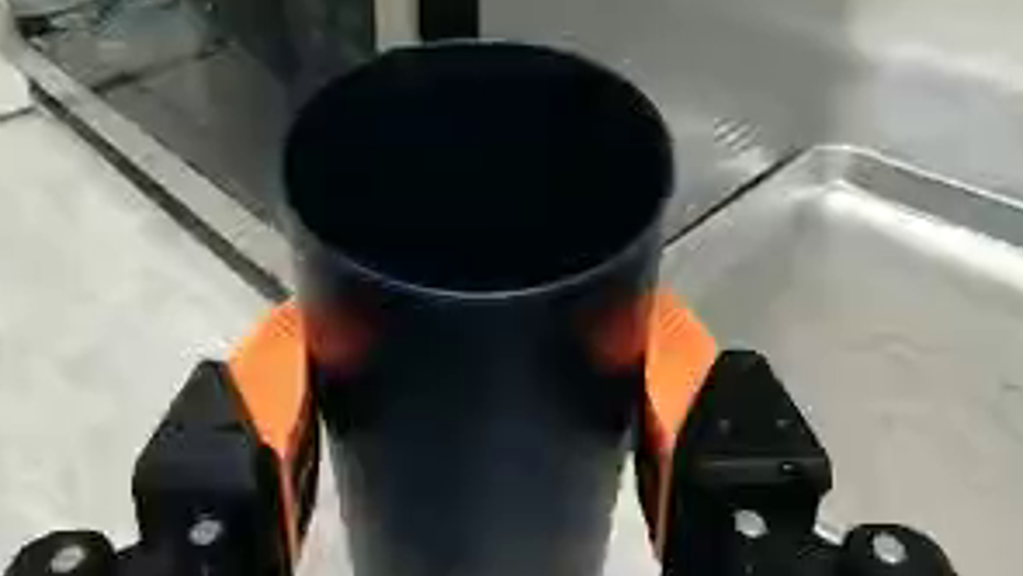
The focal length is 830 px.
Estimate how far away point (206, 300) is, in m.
0.48
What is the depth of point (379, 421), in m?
0.15
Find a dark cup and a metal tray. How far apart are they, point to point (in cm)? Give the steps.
Dark cup: at (483, 490), depth ~ 15.4 cm
Metal tray: at (958, 348), depth ~ 44.5 cm
Gap across the image ~ 26.3 cm
Depth gap = 44.5 - 15.4 = 29.1 cm
Straight-line distance = sqrt(gap across the image**2 + depth gap**2) = sqrt(26.3**2 + 29.1**2) = 39.2 cm
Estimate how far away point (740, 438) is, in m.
0.13
